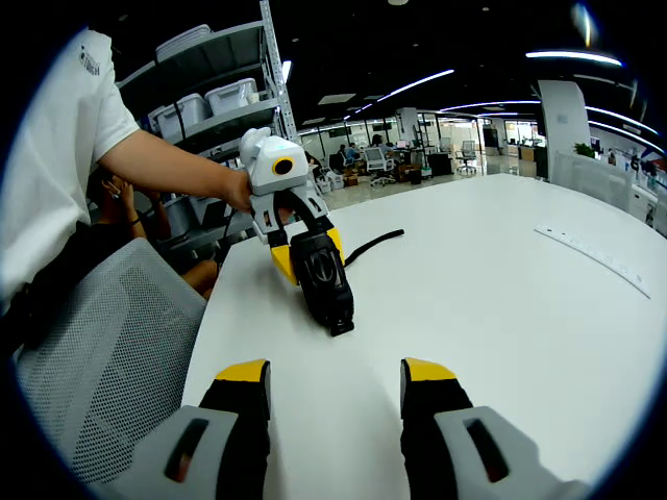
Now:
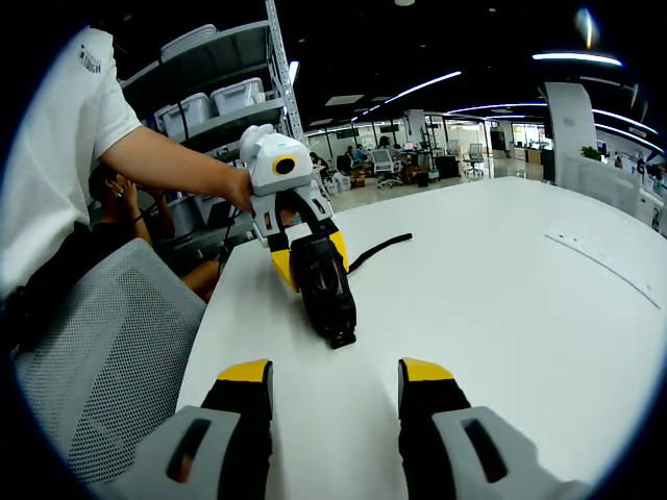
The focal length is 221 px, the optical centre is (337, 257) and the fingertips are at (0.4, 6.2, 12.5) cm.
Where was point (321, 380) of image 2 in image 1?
[320, 376]
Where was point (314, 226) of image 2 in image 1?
[310, 223]
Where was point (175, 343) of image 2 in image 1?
[177, 340]
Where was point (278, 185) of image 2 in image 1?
[276, 185]
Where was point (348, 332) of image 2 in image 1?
[346, 320]
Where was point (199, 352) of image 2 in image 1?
[202, 348]
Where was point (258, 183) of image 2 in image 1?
[258, 183]
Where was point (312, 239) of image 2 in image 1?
[310, 234]
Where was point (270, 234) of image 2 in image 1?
[270, 231]
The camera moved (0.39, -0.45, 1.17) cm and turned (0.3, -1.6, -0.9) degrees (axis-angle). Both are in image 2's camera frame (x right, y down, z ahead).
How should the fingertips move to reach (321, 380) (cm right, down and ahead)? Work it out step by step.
Match in image 1: (320, 376)
Lens distortion: too large to triangulate
Depth by eye ~ 16.2 cm
Right of the camera ~ -1.3 cm
Down from the camera ~ 10.3 cm
Offset = (right, down, depth) - fingertips = (-1.3, 10.3, 16.2) - (0.4, 6.2, 12.5) = (-1.7, 4.1, 3.7) cm
Between the fingers? no
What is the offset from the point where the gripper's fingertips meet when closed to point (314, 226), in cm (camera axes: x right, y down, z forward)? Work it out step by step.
Match in image 1: (310, 223)
Lens distortion: small
Corrected for the turn = (310, 223) rotated by (-0.3, 1.6, 0.9) degrees = (317, 224)
Parallax in x = 317 - 314 = 3 px, too small to triangulate
Depth by eye ~ 27.6 cm
Right of the camera = (x - centre x) * depth / focal length = (314 - 337) * 27.6 / 221 = -2.9 cm
Down from the camera = (y - centre y) * depth / focal length = (226 - 257) * 27.6 / 221 = -3.9 cm
Offset = (right, down, depth) - fingertips = (-2.9, -3.9, 27.6) - (0.4, 6.2, 12.5) = (-3.3, -10.1, 15.1) cm
Between the fingers? no
